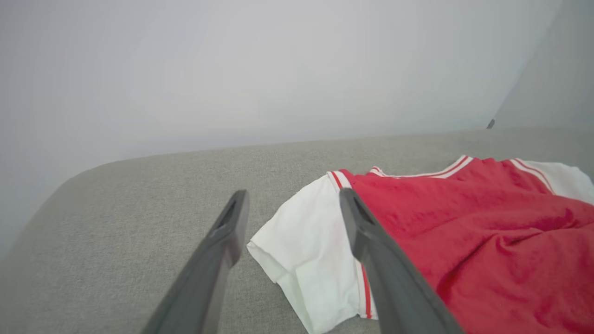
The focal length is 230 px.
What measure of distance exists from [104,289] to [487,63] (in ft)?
2.543

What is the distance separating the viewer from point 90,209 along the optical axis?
0.302 m

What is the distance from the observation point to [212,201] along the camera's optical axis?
30.1 centimetres

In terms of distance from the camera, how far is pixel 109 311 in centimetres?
20.3

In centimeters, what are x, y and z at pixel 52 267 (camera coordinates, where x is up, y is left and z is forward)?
(-12.0, 27.0, 23.9)

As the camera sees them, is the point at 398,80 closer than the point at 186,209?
No

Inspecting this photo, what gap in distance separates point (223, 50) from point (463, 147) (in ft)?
1.524

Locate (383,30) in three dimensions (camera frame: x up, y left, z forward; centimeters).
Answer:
(24.8, -16.7, 42.5)

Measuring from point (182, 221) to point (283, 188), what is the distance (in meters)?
0.133

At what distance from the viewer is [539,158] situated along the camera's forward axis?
1.253ft

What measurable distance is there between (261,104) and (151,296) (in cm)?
36.5

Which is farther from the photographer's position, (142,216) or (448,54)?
(448,54)

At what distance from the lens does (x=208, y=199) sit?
0.998 feet

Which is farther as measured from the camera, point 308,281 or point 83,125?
point 83,125

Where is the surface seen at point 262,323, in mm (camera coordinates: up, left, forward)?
(-139, 28, 192)

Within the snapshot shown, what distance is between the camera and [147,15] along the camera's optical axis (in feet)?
1.154

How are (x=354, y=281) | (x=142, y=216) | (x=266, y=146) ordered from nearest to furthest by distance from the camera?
(x=354, y=281)
(x=142, y=216)
(x=266, y=146)

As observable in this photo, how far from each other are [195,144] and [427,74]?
53.3 cm

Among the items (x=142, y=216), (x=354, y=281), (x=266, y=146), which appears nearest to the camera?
(x=354, y=281)

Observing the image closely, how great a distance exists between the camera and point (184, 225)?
27.3cm

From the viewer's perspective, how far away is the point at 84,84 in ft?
1.299

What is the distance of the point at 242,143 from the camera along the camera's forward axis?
0.518 m

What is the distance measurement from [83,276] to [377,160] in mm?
402
